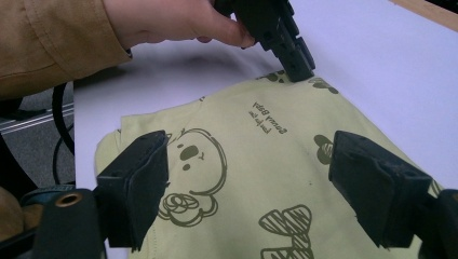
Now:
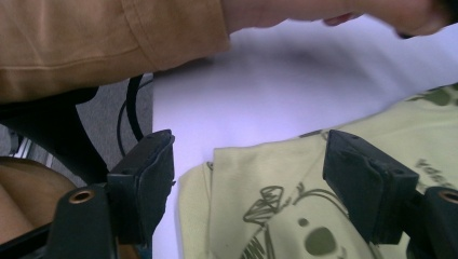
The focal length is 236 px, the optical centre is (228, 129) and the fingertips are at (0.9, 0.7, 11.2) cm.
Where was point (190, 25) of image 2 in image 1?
[94, 45]
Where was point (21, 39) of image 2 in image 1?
out of view
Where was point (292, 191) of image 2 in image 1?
[177, 134]
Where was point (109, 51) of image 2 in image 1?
[29, 67]
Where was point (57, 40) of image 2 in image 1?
out of view
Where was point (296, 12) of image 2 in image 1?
[168, 36]
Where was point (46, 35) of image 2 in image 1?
out of view
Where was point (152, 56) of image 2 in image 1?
[68, 69]
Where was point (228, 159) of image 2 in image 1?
[131, 122]
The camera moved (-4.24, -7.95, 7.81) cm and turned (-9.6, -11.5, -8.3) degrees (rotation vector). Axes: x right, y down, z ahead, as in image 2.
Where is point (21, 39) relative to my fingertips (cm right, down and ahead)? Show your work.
In image 1: out of view, so can't triangulate
Depth ≈ 17.3 cm
Right of the camera ≈ -15.4 cm
Down from the camera ≈ -6.7 cm
From the fingertips = (right, down, depth) - fingertips = (-15.4, -6.7, 17.3) - (0.9, 0.7, 11.2) = (-16.3, -7.4, 6.1) cm
Would the fingertips close on that exact spot? no
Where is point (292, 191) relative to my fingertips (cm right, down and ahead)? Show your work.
In image 1: (177, 134)
Lens distortion: small
Corrected for the turn = (177, 134) rotated by (9.6, 11.5, 8.3) degrees = (227, 91)
Parallax in y = 91 - 191 = -100 px
Pixels from centre = 91 - 129 = -38 px
Depth = (focal length * move down - pixels from centre * move ahead) / parallax = (236 * (-7.95) - (-38) * 7.81) / (-100) = (-1876.2 - (-296.78)) / (-100) = -1579.42 / (-100) = 15.8 cm
Right of the camera = (x - centre x) * depth / focal length = (292 - 228) * 15.8 / 236 = 4.3 cm
Down from the camera = (y - centre y) * depth / focal length = (191 - 129) * 15.8 / 236 = 4.2 cm
From the fingertips = (right, down, depth) - fingertips = (4.3, 4.2, 15.8) - (0.9, 0.7, 11.2) = (3.4, 3.5, 4.6) cm
Would the fingertips close on that exact spot? no
